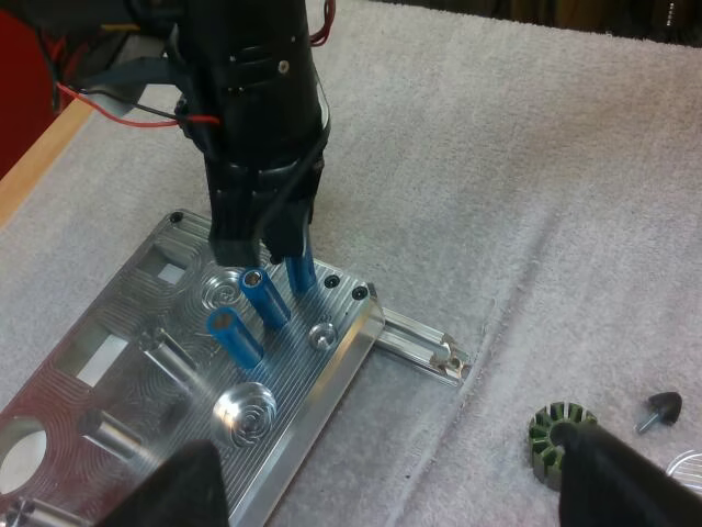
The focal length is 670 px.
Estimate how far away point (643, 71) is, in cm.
55.5
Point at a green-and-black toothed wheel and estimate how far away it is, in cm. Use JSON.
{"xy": [552, 422], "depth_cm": 37.8}
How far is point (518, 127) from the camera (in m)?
0.55
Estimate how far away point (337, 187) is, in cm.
55.8
